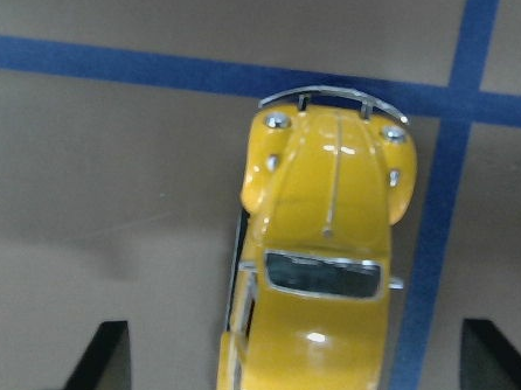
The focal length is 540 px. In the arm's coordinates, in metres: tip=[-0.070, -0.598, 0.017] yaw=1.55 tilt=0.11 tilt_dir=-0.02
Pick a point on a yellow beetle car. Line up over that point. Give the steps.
Yellow beetle car: pixel (324, 287)
Going straight down, the gripper lands at: (298, 331)
Gap right in the picture ≈ 0.006 m
Gap up in the picture ≈ 0.023 m
Picture right, in the arm's axes = (cos(yaw), sin(yaw)) = (cos(1.55), sin(1.55)) = (0.021, 1.000)
Picture up, in the arm's axes = (-sin(yaw), cos(yaw)) = (-1.000, 0.021)
Move = gap right * picture right + gap up * picture up = 0.006 * (0.021, 1.000) + 0.023 * (-1.000, 0.021) = (-0.023, 0.006) m
Goal = tip + move = (-0.070, -0.598) + (-0.023, 0.006) = (-0.093, -0.592) m
Length of the move = sqrt((-0.023)^2 + 0.006^2) = 0.024 m
Lined up to begin with (within 0.02 m)? 0.024 >= 0.02, so no
